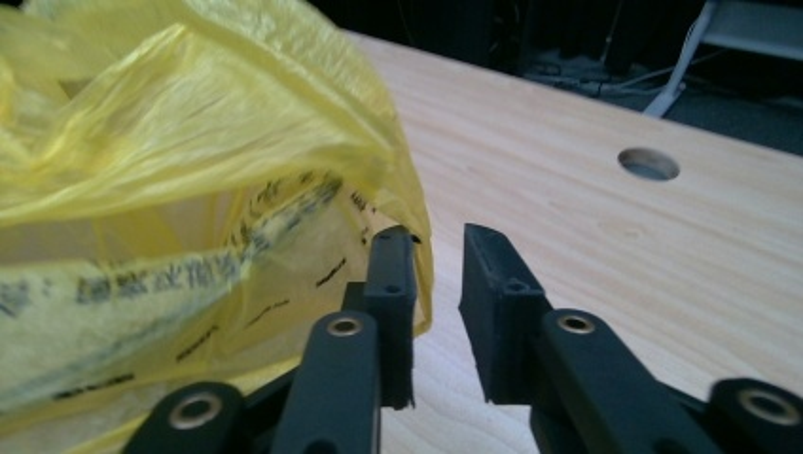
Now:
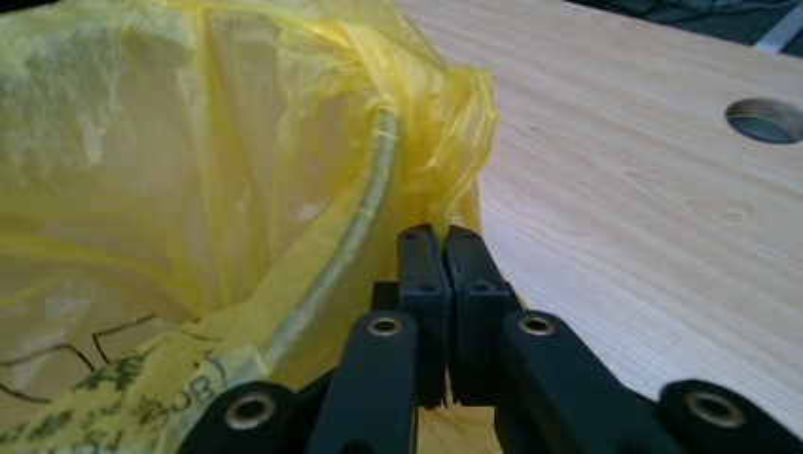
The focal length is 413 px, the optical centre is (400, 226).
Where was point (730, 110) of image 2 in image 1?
[621, 156]
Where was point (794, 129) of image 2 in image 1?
[668, 171]
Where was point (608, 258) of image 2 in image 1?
[541, 269]
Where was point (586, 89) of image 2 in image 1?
[510, 138]
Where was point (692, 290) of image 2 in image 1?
[608, 292]
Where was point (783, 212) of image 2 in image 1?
[667, 231]
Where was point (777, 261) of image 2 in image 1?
[667, 267]
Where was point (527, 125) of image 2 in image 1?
[464, 165]
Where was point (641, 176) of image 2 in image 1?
[560, 205]
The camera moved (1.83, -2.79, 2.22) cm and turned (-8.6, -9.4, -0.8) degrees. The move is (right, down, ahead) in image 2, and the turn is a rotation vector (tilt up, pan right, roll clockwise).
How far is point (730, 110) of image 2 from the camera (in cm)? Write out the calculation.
Same point in image 1: (621, 156)
Lens distortion: small
Without the rotation = (621, 156) rotated by (8.6, 9.4, 0.8) degrees = (731, 82)
Shift in y = 82 - 110 = -28 px
Pixels from centre = 82 - 226 = -144 px
Depth = (focal length * move down - pixels from centre * move ahead) / shift = (413 * (-2.79) - (-144) * 2.22) / (-28) = (-1152.27 - (-319.68)) / (-28) = -832.59 / (-28) = 29.7 cm
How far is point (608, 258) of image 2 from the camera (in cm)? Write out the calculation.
Same point in image 1: (541, 269)
Lens distortion: small
Without the rotation = (541, 269) rotated by (8.6, 9.4, 0.8) degrees = (621, 210)
Shift in y = 210 - 258 = -48 px
Pixels from centre = 210 - 226 = -16 px
Depth = (focal length * move down - pixels from centre * move ahead) / shift = (413 * (-2.79) - (-16) * 2.22) / (-48) = (-1152.27 - (-35.52)) / (-48) = -1116.75 / (-48) = 23.3 cm
